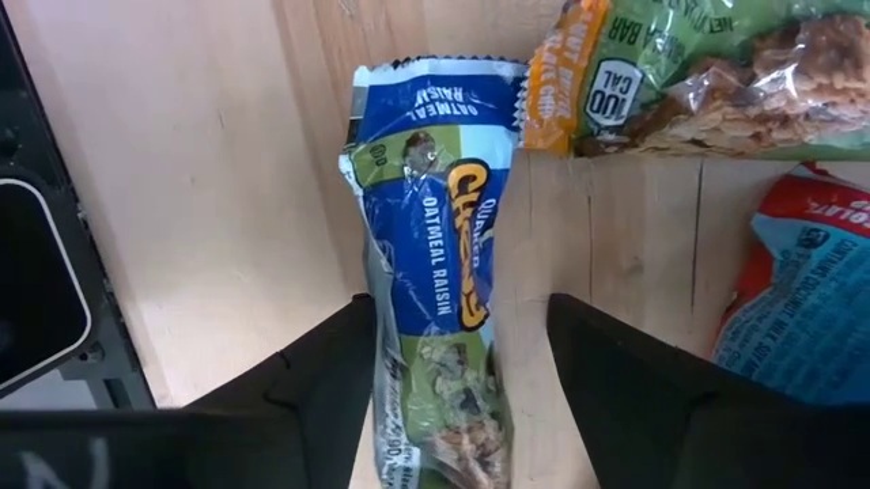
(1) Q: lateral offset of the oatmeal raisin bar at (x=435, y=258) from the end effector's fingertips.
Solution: left by 10 millimeters
